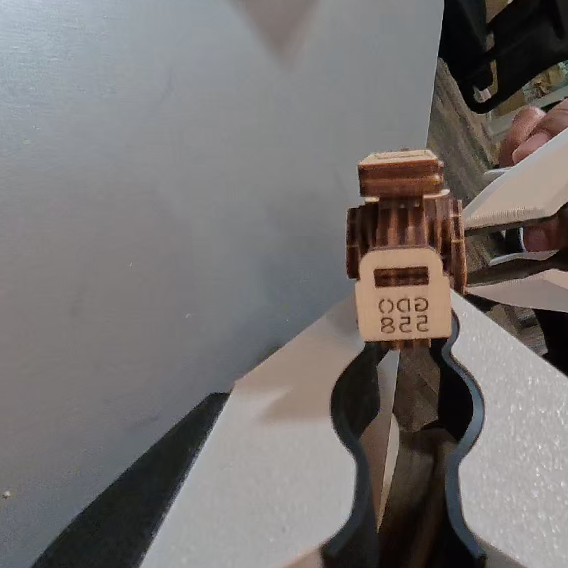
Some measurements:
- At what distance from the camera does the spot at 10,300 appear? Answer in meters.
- 0.117 meters.
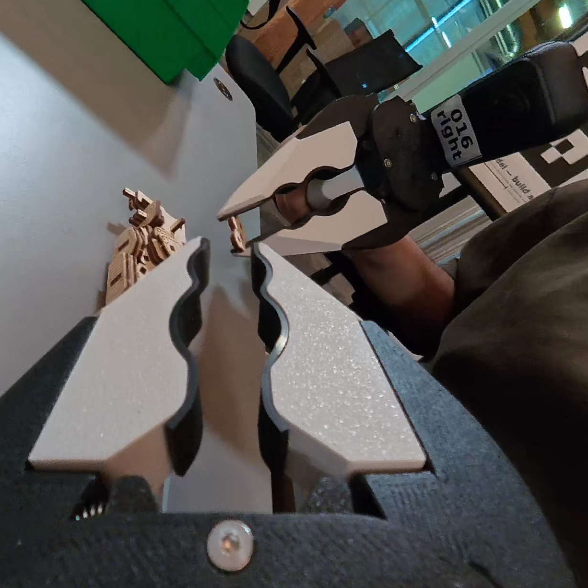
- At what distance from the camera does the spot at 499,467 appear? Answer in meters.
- 0.070 meters.
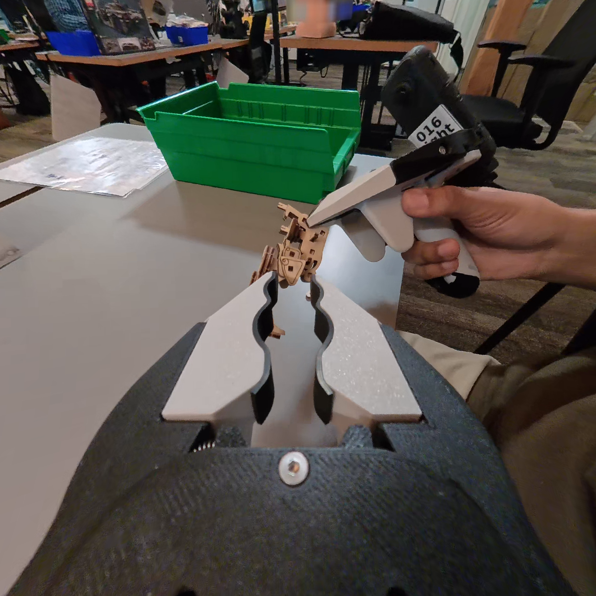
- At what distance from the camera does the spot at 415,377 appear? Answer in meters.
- 0.073 meters.
